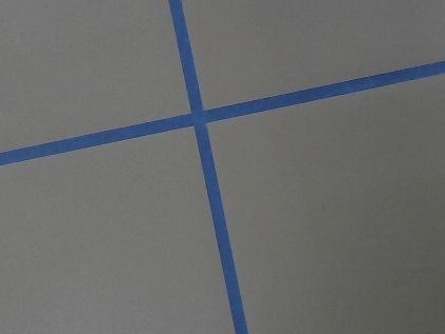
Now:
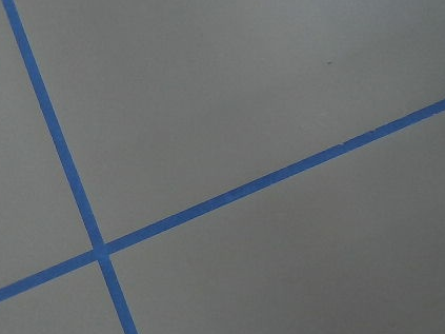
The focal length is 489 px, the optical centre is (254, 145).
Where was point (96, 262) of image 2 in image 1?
[192, 127]
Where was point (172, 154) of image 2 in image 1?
[293, 25]
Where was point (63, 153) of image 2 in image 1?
[174, 0]
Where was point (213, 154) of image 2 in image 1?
[340, 34]
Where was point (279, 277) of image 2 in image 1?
[385, 185]
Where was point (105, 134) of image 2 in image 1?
out of view
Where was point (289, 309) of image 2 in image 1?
[388, 220]
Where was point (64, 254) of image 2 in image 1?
[161, 112]
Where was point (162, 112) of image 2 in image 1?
out of view
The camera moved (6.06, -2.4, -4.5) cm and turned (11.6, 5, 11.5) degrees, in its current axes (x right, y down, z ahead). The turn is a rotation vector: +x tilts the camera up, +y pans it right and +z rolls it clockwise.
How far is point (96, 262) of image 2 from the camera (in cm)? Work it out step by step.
Match in image 1: (192, 127)
Lens distortion: small
Without the rotation = (192, 127) rotated by (-11.6, -5, -11.5) degrees = (155, 244)
Disparity in x = 155 - 96 = 59 px
Pixels from centre = 155 - 254 = -99 px
Depth = (focal length × move right - pixels from centre × move ahead) / disparity = (489 × 6.06 - (-99) × (-4.5)) / 59 = (2963.34 - 445.5) / 59 = 2517.84 / 59 = 42.7 cm
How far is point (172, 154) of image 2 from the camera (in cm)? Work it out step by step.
Match in image 1: (293, 25)
Lens distortion: small
Without the rotation = (293, 25) rotated by (-11.6, -5, -11.5) degrees = (236, 125)
Disparity in x = 236 - 172 = 64 px
Pixels from centre = 236 - 254 = -18 px
Depth = (focal length × move right - pixels from centre × move ahead) / disparity = (489 × 6.06 - (-18) × (-4.5)) / 64 = (2963.34 - 81) / 64 = 2882.34 / 64 = 45.0 cm
